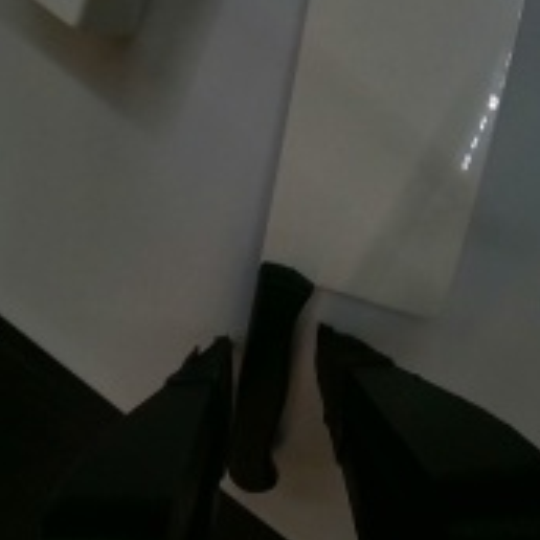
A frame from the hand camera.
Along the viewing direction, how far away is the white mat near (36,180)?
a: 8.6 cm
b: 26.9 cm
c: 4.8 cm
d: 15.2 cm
d
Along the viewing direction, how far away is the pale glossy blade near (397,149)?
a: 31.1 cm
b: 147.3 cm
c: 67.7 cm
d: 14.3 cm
d
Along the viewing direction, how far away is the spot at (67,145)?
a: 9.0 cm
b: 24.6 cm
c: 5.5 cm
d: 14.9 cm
d
